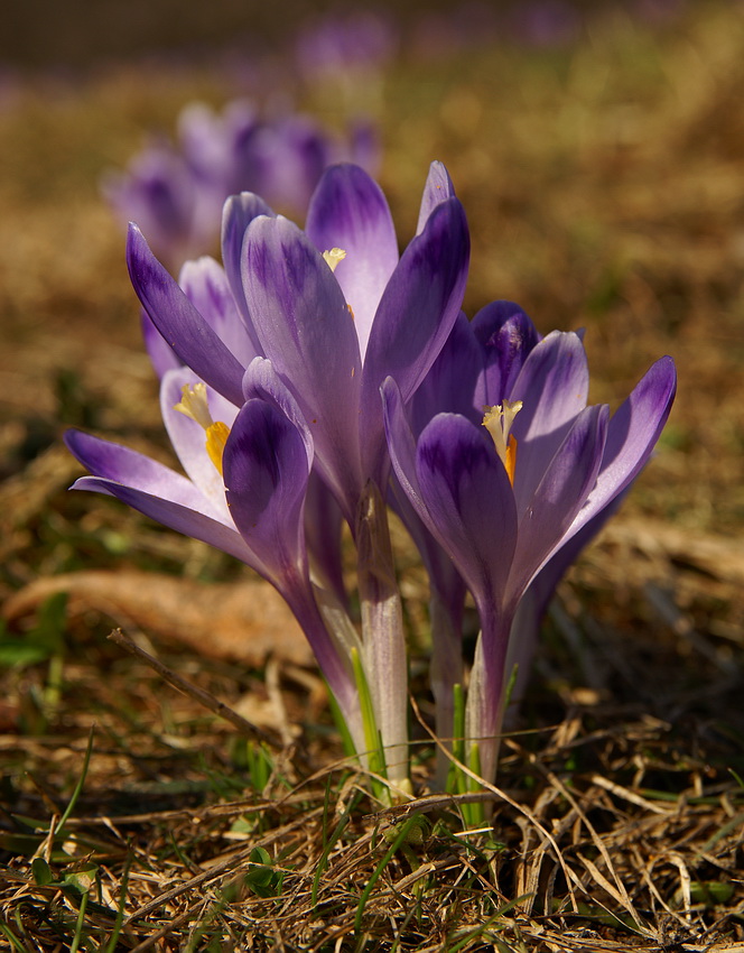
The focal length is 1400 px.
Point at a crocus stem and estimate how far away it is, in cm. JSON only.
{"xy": [383, 631], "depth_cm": 26.5}
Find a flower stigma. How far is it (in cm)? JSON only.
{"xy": [204, 421], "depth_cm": 26.4}
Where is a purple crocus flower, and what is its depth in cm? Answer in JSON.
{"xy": [298, 401], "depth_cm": 25.0}
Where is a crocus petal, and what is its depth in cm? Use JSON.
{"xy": [308, 343], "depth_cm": 24.3}
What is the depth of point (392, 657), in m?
0.265
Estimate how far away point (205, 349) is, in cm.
24.5
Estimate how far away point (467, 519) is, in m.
0.242
